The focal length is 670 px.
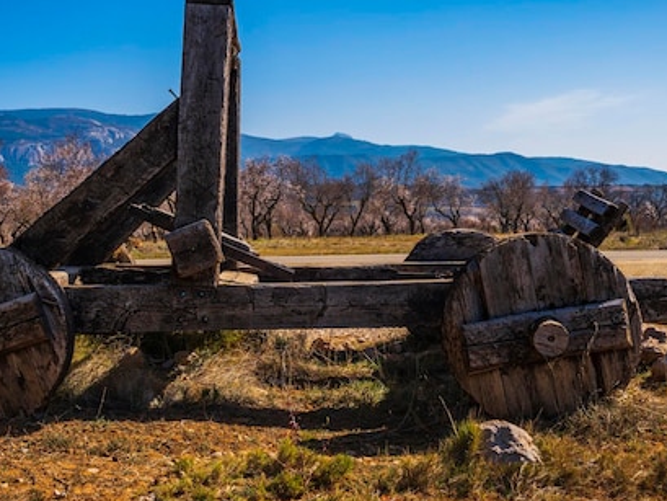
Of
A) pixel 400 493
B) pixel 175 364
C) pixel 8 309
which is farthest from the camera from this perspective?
pixel 175 364

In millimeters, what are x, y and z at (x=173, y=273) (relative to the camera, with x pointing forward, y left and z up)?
(4773, 1163, -165)

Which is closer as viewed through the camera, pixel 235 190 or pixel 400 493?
pixel 400 493

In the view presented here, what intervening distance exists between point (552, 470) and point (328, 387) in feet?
7.88

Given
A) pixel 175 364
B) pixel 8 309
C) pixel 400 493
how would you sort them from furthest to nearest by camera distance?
pixel 175 364
pixel 8 309
pixel 400 493

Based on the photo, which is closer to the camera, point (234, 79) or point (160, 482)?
point (160, 482)

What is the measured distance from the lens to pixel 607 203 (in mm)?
5422

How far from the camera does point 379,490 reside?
3.55m

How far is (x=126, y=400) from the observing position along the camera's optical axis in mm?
5116

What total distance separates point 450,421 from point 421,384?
1.14m

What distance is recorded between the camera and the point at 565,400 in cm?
473

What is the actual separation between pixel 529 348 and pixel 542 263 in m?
0.59

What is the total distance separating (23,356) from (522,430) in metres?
3.33

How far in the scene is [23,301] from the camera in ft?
14.6

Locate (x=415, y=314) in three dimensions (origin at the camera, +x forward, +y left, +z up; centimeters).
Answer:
(500, -60, -47)

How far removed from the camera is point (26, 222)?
41717 mm

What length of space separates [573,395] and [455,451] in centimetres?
128

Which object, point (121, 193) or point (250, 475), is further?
point (121, 193)

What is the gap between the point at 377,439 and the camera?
14.7 ft

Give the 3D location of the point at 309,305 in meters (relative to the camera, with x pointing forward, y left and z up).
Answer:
(4.91, 0.18, -0.41)

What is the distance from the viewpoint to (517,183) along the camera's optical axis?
66741 mm

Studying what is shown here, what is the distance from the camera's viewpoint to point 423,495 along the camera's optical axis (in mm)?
3509

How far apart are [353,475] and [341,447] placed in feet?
1.97
